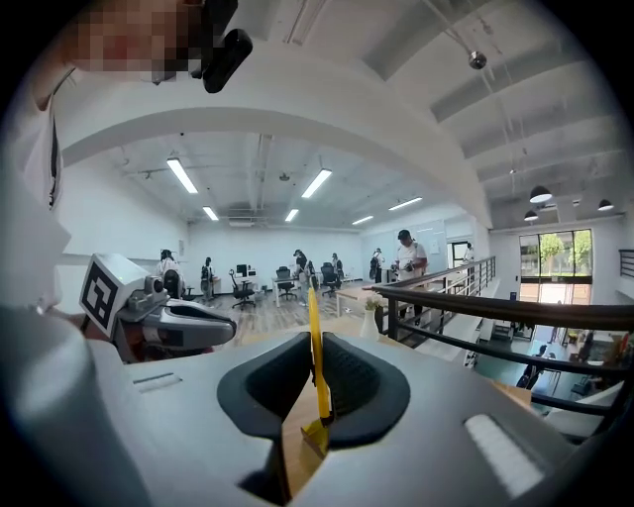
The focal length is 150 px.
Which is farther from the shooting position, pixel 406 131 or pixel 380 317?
pixel 406 131

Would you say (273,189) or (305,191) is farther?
(273,189)

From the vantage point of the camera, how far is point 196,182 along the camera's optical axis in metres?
2.964

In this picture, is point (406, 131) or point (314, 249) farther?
point (314, 249)

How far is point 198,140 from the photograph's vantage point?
177.3 cm

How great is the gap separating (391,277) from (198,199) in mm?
7363

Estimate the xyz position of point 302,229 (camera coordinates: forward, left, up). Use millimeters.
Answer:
(6267, 587, 1212)

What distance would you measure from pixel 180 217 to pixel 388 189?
7.385 m

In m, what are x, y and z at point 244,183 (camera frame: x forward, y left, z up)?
(3.550, 1.931, 1.986)

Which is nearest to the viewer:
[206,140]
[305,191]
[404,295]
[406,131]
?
[404,295]

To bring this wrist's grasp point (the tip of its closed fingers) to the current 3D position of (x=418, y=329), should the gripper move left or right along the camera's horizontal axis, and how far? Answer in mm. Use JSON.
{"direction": "right", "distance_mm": 632}

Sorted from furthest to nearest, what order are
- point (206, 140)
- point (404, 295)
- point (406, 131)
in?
1. point (206, 140)
2. point (406, 131)
3. point (404, 295)

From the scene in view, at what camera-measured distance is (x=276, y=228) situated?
19.682 feet

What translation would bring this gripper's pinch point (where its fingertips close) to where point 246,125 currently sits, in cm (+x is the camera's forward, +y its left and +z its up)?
(64.0, 45.8, 93.1)

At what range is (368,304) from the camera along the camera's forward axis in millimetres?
744

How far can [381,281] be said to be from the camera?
5774 millimetres

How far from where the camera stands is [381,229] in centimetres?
602.6

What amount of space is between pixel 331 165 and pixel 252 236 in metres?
4.029

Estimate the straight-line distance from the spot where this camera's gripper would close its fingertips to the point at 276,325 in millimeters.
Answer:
3206

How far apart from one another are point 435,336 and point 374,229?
6007 mm

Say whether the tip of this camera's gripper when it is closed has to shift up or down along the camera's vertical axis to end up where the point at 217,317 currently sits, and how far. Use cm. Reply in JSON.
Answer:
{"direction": "down", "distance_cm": 2.6}

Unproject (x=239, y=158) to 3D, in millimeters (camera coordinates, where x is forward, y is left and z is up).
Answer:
(2590, 1605, 2061)

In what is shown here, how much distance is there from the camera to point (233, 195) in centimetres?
403.4

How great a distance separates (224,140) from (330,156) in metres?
2.185

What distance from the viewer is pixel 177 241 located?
13.187ft

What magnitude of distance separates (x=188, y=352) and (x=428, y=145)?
264.4 cm

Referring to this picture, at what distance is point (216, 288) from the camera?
5.162 m
